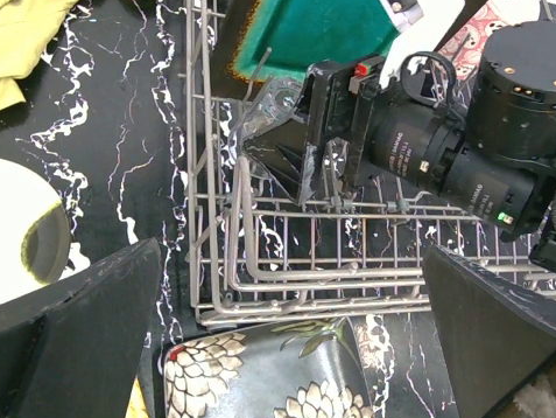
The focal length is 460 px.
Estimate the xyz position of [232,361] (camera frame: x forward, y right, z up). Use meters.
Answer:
(0.431, -0.042, -0.142)

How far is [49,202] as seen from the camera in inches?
16.36

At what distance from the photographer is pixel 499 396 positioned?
94 mm

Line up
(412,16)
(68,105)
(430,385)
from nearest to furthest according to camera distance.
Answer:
1. (412,16)
2. (68,105)
3. (430,385)

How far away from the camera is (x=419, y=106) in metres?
0.28

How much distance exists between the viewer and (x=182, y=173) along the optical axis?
0.48 m

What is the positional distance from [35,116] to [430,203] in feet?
1.50

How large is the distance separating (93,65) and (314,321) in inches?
13.84

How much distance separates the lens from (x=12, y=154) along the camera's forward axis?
1.414 ft

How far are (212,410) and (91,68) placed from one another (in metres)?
0.36

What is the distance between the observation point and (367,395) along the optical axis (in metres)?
0.47

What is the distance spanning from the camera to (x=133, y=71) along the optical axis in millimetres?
497

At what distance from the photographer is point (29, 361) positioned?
0.259 ft

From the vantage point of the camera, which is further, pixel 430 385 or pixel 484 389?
pixel 430 385

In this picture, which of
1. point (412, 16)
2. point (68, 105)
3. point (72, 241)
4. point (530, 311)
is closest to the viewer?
point (530, 311)

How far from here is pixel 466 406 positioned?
11.2 cm

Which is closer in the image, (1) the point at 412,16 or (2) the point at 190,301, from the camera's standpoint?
(1) the point at 412,16

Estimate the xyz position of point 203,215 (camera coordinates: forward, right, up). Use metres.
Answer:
(0.470, -0.076, -0.006)

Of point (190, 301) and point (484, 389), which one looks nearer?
point (484, 389)

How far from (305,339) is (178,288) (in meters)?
0.14

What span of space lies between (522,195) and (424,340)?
315 mm

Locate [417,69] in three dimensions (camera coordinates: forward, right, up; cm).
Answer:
(30.1, 9.5, 9.4)

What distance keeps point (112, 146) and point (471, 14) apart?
1.192ft
